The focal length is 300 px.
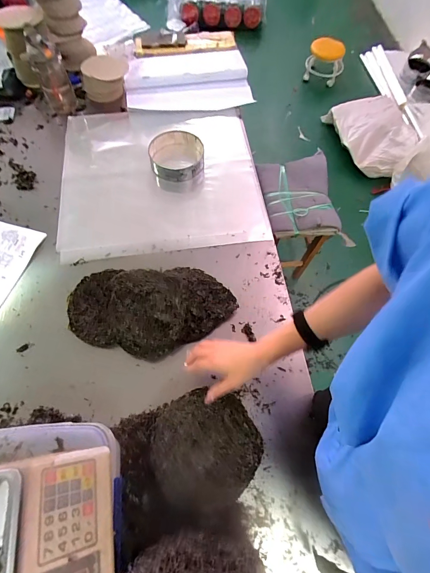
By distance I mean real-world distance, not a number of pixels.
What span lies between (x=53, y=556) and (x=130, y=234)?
758 mm

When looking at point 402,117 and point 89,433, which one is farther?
point 402,117

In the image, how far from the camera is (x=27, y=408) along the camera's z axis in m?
0.675

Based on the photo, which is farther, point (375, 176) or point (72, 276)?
point (375, 176)

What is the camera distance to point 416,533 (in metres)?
0.202

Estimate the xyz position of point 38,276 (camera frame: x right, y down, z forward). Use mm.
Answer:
(-484, -26, 837)

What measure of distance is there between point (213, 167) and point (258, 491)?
0.921 meters

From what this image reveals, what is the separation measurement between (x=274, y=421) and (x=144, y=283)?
443 millimetres

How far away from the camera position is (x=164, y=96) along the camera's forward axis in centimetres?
125.9

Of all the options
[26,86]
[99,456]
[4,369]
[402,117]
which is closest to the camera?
[99,456]

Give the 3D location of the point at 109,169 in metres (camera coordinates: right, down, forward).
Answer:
(-0.365, -0.405, 1.070)

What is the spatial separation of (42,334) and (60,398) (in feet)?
0.570

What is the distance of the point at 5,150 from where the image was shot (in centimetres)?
106.9

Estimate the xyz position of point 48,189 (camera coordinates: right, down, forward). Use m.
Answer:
(-0.540, -0.312, 0.998)

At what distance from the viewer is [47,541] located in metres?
0.379

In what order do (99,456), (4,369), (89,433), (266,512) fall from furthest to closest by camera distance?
(4,369) > (266,512) > (89,433) > (99,456)

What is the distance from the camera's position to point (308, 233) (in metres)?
1.198

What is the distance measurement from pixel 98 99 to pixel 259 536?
4.780ft

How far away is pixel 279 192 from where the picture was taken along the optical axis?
48.88 inches

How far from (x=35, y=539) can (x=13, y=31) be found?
4.791ft

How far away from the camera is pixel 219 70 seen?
4.046 ft

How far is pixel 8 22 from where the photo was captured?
1106 mm

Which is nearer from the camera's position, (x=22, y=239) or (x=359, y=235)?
(x=22, y=239)
